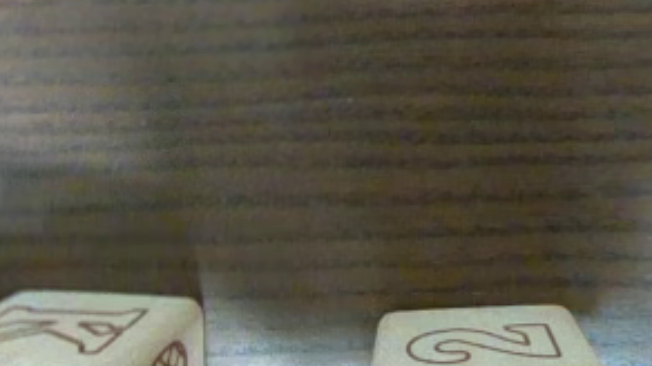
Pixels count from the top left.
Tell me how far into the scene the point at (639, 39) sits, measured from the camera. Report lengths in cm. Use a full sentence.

Measured from the camera, the point at (639, 39) is 9.9 cm away.

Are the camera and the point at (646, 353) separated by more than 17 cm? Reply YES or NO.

NO.

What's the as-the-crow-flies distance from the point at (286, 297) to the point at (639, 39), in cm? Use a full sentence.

distance from the point at (286, 297) to the point at (639, 39) is roughly 6.6 cm

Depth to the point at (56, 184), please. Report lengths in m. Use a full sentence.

Relative to the camera, the point at (56, 184) sits at a depth of 0.120 m.

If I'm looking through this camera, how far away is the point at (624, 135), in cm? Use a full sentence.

Relative to the camera, the point at (624, 135) sits at a depth of 10.2 cm.

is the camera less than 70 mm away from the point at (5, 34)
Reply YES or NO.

NO.

